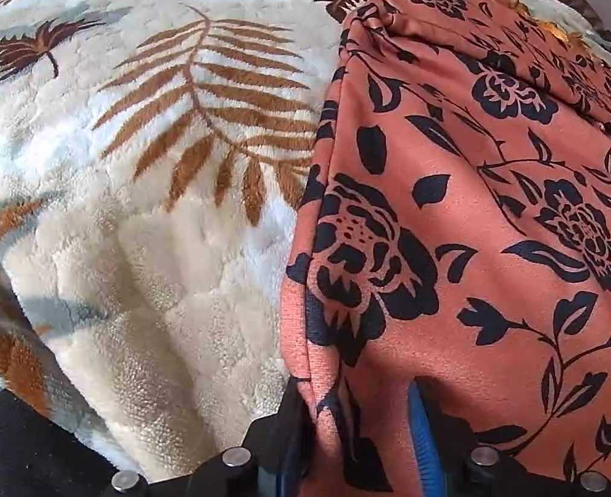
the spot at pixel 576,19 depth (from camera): 437 mm.
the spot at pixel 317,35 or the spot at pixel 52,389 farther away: The spot at pixel 317,35.
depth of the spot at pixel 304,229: 126 mm.
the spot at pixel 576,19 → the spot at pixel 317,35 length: 585 mm.
